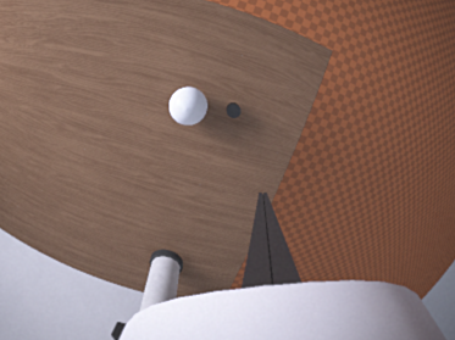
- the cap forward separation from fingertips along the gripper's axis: 26.1cm
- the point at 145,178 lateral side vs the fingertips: left
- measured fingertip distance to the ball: 24.3cm
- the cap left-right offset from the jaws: left by 4.0cm
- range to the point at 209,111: 42.0cm
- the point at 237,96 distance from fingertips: 29.7cm
